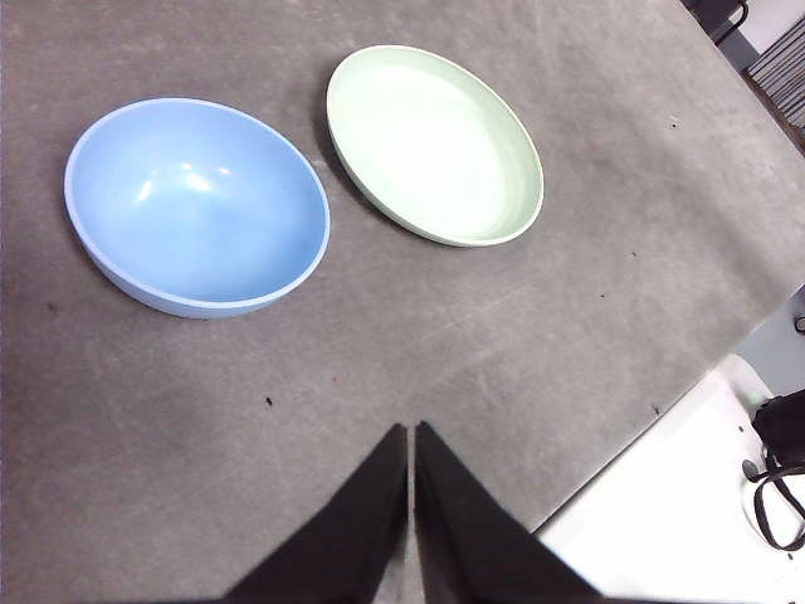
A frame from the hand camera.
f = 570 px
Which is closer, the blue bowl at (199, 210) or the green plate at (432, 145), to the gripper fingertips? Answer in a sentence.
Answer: The blue bowl is closer.
